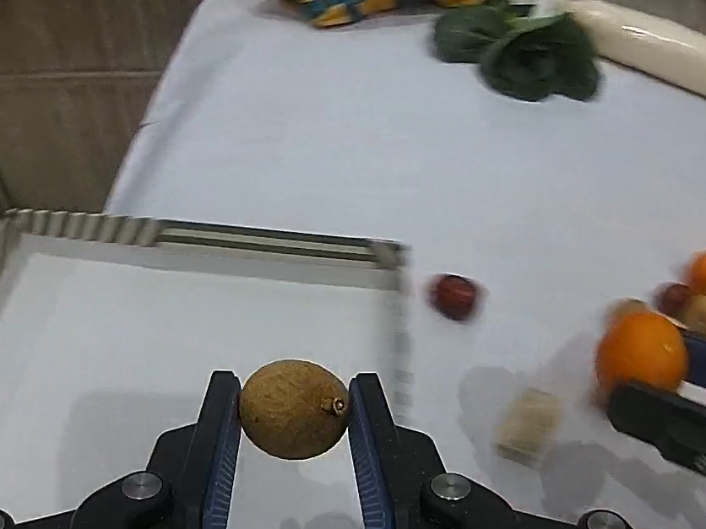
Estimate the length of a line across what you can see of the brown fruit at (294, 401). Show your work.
Actual size ≈ 2.3 cm
Endpoints: (294, 359), (294, 460)
Size in the image = 460 - 359 = 101 px
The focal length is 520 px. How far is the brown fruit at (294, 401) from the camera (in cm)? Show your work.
Distance = focal length × actual size / size in the image = 520 × 2.3 / 101 = 11.8 cm
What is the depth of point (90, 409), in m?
0.231
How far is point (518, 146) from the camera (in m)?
0.358
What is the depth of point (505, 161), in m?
0.347
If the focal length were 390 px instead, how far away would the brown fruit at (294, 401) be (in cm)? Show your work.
Distance = focal length × actual size / size in the image = 390 × 2.3 / 101 = 8.9 cm
